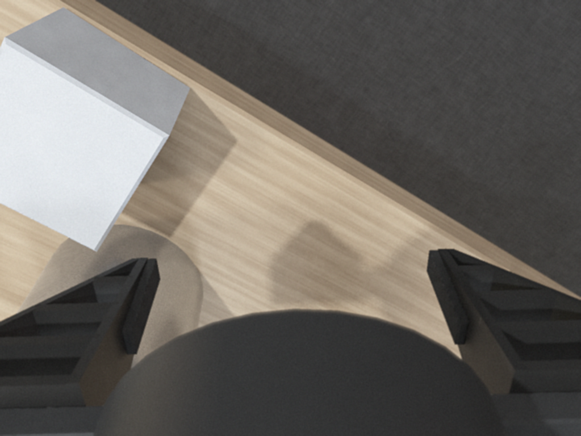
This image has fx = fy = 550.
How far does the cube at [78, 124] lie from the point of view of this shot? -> It's roughly 18.2cm from the lens.
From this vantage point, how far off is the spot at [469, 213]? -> I'd say 104.0cm.
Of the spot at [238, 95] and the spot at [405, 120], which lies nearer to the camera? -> The spot at [238, 95] is nearer.
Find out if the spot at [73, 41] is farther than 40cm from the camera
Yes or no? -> no
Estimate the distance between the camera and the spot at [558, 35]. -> Looks like 87.7cm.
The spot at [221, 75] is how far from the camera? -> Somewhere near 89.4cm.
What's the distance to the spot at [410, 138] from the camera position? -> Roughly 95.9cm.
